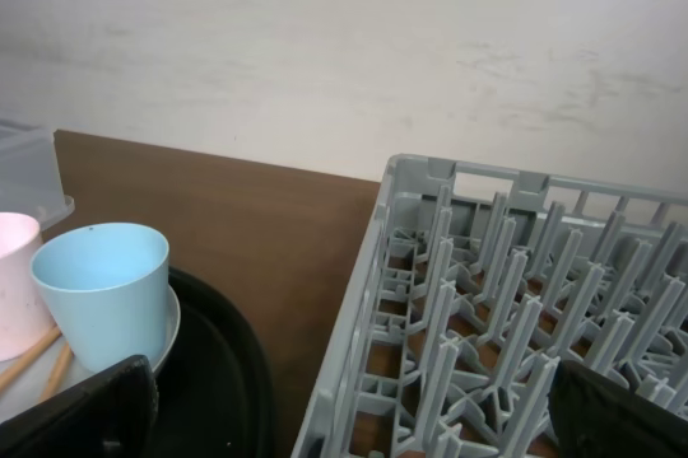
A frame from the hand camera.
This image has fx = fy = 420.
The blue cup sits 28 cm from the gripper's fingertips.
